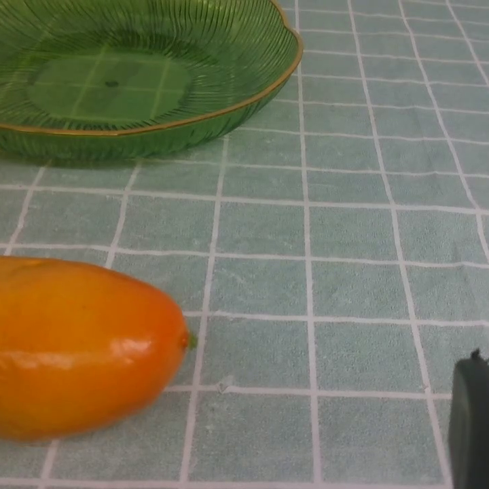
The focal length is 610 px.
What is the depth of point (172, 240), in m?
0.307
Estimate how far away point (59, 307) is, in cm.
20.0
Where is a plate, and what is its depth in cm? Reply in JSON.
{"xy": [93, 136], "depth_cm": 31.0}
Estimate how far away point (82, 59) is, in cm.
43.2
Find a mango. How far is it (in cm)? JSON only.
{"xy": [12, 343], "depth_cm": 19.0}
